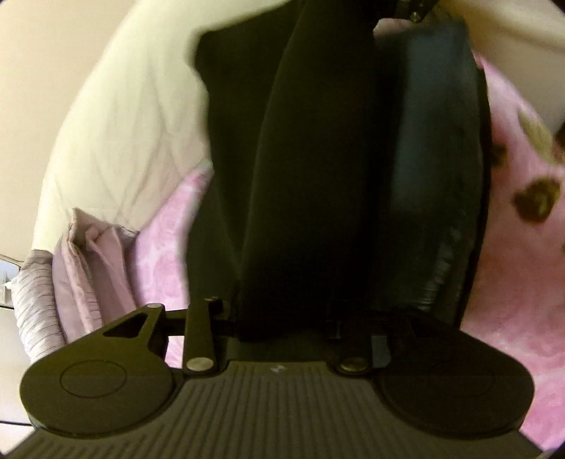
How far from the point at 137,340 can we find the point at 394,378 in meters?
0.072

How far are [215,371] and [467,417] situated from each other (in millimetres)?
62

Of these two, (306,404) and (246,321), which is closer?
(306,404)

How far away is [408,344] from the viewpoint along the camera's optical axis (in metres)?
0.066

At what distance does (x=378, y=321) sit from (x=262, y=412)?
2.29 inches

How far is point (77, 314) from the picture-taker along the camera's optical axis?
400 millimetres

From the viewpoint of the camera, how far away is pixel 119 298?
0.499 m

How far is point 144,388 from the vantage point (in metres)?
0.048

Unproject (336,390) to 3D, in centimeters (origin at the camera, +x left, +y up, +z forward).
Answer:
(-1.3, -3.7, 5.2)

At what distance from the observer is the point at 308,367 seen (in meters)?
0.062

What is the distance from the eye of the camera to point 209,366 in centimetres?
6.1

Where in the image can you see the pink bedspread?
(512, 282)

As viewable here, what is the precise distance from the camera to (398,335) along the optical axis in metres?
0.073

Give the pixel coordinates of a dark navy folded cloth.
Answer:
(434,148)

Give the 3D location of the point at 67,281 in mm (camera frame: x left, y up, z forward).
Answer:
(435, -110, 410)

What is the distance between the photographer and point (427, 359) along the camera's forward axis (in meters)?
0.057

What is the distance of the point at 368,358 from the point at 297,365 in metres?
0.019

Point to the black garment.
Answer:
[311,170]

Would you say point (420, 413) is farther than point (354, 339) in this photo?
No

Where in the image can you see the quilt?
(130, 117)

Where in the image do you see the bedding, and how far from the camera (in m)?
(84,268), 0.458 m

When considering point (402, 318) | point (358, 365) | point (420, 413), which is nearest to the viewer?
point (420, 413)
